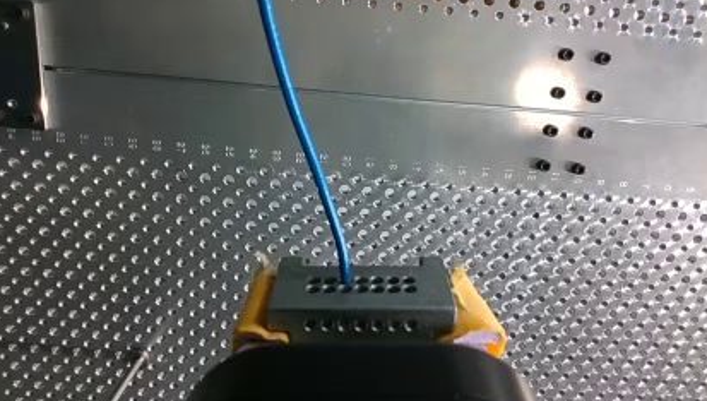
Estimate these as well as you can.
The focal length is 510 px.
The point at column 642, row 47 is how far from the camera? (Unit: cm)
41.6 centimetres
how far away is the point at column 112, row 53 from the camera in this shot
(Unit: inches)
16.3 inches
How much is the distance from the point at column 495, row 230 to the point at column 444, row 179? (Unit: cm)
6.7 centimetres
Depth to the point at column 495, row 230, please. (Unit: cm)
45.9 centimetres
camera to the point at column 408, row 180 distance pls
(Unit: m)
0.446 metres
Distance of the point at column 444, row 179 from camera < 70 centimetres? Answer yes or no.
yes
